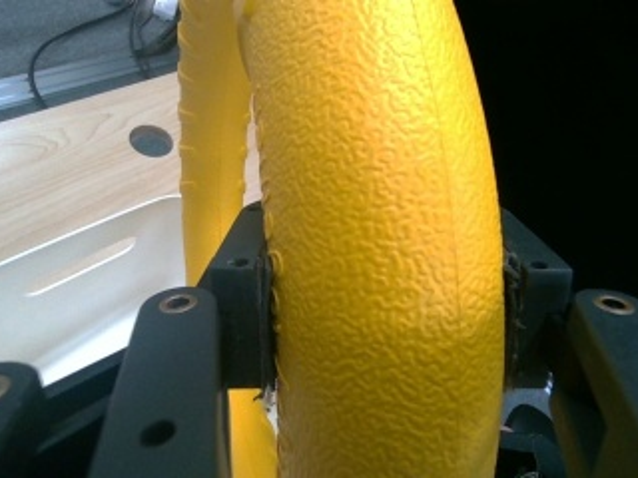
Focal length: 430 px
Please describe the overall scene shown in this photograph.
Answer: A curved yellow object with a wrinkled, textured surface fills the centre of the view, held between the dark jaws of a gripper. To the left are a light wooden surface with a round hole and part of a white container, with dark cables near the top corner. The upper right of the image is almost entirely black.
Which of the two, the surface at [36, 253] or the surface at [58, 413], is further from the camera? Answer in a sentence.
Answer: The surface at [36, 253] is the more distant one.
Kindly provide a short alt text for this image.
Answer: Gripper holding a textured yellow curved object
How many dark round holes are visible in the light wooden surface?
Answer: There is one dark round hole visible in the wooden surface.
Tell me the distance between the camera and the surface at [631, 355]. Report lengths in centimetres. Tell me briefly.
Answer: Roughly 5.9 cm.
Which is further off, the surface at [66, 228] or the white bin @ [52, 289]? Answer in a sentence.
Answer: The surface at [66, 228] is the farther one.
